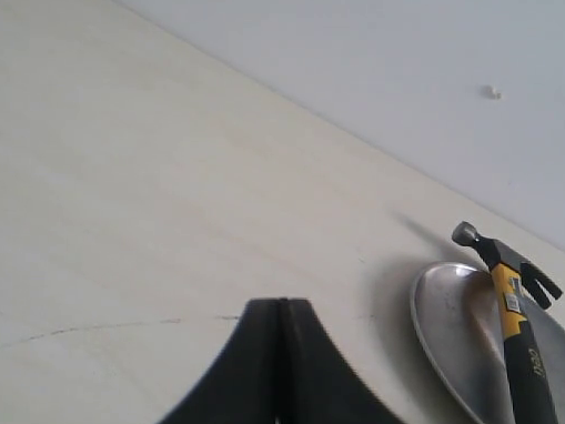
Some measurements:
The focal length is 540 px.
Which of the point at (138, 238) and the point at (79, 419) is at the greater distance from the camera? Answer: point at (138, 238)
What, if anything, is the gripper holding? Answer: The gripper doesn't appear to be holding anything.
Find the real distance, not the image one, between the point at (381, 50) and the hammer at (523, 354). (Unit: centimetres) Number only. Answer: 34.5
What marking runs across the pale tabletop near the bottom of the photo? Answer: A thin dark line
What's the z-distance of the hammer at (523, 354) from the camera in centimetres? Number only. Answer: 41.2
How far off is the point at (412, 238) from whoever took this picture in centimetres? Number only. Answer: 54.1
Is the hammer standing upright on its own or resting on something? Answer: It is resting on a round metal dish.
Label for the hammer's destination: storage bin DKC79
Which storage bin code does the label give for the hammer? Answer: DKC79
